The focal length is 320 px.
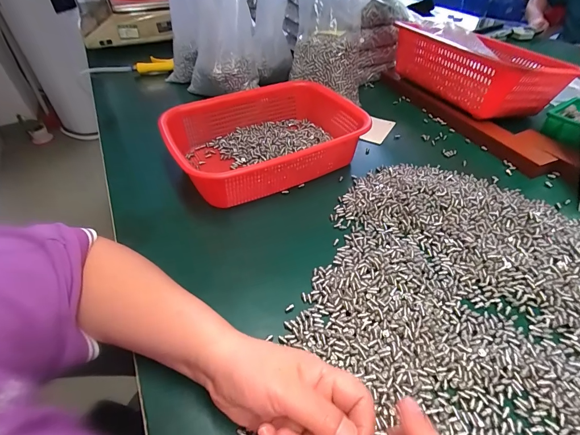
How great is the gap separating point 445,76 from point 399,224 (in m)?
0.356

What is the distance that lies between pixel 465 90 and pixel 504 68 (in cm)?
6.8

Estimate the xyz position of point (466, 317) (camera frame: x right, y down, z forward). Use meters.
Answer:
(0.178, 0.101, 0.319)

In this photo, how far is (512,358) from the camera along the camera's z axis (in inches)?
11.29

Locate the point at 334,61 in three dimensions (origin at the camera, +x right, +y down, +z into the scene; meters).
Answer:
(0.084, -0.296, 0.604)

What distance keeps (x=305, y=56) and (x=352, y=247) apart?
42.5 cm

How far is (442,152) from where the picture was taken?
54.3cm

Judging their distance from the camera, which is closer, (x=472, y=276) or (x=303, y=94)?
(x=472, y=276)

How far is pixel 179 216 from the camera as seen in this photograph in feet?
1.403

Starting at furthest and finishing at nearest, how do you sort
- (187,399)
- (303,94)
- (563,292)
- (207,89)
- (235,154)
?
(207,89) > (303,94) > (235,154) > (563,292) > (187,399)

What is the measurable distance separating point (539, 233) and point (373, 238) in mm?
199

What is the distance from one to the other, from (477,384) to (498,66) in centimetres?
48.5

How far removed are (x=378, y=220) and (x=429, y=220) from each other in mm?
62

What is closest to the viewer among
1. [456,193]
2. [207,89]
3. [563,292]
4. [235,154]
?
[563,292]

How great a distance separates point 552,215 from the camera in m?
0.415

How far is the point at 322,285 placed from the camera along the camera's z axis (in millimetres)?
348

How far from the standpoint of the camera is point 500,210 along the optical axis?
0.410 metres

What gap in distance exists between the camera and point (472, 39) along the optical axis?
2.255 ft

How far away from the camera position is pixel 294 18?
2.664 ft

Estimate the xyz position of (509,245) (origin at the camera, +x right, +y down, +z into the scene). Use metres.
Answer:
(0.264, 0.033, 0.380)

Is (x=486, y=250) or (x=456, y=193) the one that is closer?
(x=486, y=250)

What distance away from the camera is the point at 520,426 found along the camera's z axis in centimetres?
25.3

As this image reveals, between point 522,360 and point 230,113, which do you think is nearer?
point 522,360
